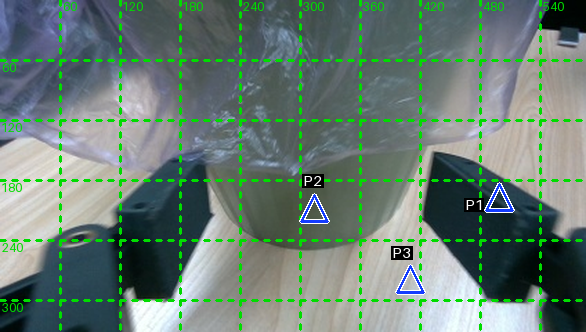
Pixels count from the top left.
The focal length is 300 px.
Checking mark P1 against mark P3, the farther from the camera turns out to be mark P3.
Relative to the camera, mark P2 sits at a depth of 170 mm.
